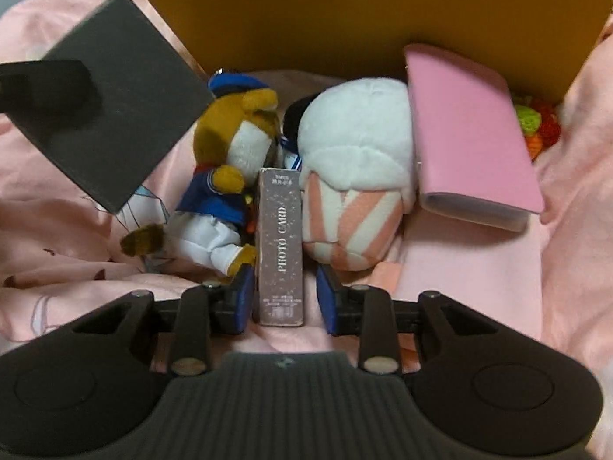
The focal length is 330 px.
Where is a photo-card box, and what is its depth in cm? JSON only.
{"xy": [280, 245], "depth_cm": 15.5}
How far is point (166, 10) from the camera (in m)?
0.198
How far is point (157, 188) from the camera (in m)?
0.233
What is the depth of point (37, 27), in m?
0.236
